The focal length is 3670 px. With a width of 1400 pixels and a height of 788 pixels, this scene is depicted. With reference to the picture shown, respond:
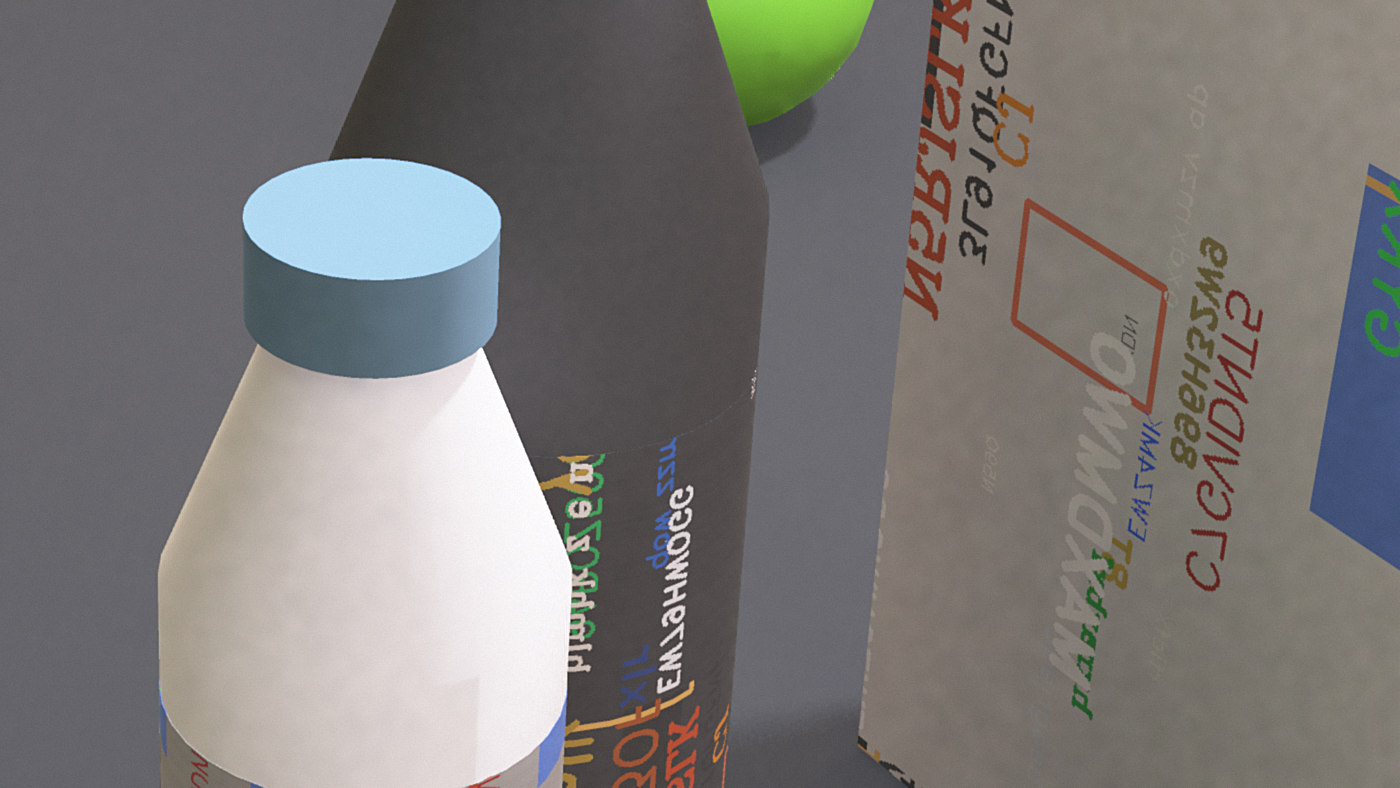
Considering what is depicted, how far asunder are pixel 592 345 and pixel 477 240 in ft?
0.152

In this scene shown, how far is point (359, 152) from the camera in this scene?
474mm

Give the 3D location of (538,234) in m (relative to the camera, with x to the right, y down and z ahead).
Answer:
(-0.020, -0.020, 0.462)

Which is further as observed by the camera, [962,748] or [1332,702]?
[962,748]

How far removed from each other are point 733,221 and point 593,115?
0.027 meters

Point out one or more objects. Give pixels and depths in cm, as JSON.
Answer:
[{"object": "bottle", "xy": [365, 514], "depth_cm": 42.8}]

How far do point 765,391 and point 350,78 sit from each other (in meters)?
0.159

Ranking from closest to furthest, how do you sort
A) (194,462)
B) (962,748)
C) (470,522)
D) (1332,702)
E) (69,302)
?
1. (470,522)
2. (1332,702)
3. (962,748)
4. (194,462)
5. (69,302)

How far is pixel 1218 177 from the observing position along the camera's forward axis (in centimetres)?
50.7

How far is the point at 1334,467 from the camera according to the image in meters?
0.503

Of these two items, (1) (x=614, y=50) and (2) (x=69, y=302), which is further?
(2) (x=69, y=302)

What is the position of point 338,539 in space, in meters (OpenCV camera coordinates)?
(-0.042, 0.017, 0.428)

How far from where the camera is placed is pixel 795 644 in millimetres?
645

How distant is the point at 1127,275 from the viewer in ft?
1.734

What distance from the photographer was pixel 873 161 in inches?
31.83

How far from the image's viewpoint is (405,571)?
43.0 centimetres

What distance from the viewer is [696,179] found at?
470mm

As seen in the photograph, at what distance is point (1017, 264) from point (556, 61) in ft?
0.375
